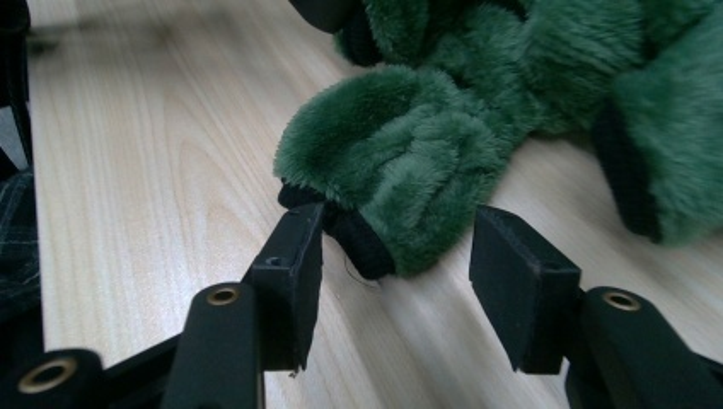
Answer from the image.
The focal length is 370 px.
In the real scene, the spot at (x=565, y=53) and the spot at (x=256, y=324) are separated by 12.9 centimeters, point to point.
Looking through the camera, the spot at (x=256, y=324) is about 5.9 centimeters away.
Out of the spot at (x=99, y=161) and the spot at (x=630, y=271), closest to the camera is the spot at (x=630, y=271).
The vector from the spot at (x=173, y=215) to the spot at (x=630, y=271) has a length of 16.7 centimeters.
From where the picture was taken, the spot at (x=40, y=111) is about 20.4 centimeters away.
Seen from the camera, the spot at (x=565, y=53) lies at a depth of 12.4 centimeters.
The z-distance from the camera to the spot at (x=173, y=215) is 15.2 centimeters.
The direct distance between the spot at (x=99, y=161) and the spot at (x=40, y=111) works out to 6.9 centimeters.
